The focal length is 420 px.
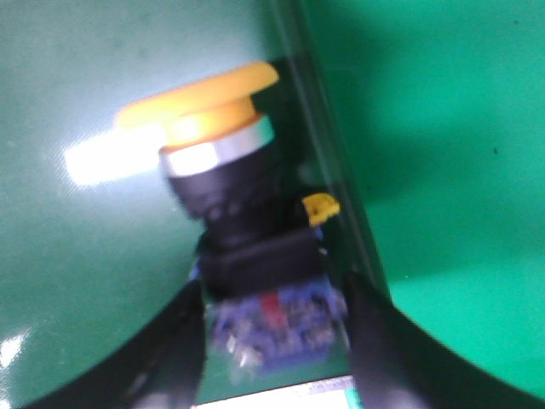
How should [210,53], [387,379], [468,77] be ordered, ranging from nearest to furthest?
1. [387,379]
2. [210,53]
3. [468,77]

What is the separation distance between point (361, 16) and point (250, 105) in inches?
3.92

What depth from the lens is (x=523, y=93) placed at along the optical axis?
0.181m

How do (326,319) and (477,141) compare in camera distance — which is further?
(477,141)

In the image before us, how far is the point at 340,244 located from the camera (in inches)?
6.17

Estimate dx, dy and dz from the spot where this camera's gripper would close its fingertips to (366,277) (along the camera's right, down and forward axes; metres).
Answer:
(0.038, 0.003, 0.060)

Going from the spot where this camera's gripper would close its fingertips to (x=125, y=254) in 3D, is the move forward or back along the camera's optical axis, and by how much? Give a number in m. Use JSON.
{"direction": "forward", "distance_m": 0.028}

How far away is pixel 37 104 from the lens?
0.137 meters

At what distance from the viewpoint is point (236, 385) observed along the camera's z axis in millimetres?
151

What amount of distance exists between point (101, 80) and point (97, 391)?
0.099 m

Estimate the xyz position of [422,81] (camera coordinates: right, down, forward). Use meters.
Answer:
(0.064, -0.050, 0.182)

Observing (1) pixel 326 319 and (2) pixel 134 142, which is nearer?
(1) pixel 326 319

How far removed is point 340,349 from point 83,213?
0.096 m

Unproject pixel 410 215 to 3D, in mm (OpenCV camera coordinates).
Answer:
(63, 9, 196)

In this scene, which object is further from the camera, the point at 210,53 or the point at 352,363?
the point at 210,53

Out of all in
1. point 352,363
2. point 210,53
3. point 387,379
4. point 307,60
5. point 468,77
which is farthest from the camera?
point 468,77

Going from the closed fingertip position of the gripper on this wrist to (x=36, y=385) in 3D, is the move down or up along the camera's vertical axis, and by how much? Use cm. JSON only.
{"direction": "down", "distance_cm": 4.1}

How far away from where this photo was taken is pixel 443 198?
0.634 ft

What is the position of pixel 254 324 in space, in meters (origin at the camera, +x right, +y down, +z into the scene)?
(-0.006, 0.033, 0.108)

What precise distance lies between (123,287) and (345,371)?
83mm

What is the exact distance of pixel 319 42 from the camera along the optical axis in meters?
0.181

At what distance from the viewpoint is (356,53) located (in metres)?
0.182

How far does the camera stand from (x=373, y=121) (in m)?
0.188

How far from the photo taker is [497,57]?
17.8 centimetres

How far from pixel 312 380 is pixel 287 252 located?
65 millimetres

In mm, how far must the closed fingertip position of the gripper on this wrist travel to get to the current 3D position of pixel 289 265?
18

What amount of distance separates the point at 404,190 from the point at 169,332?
139 millimetres
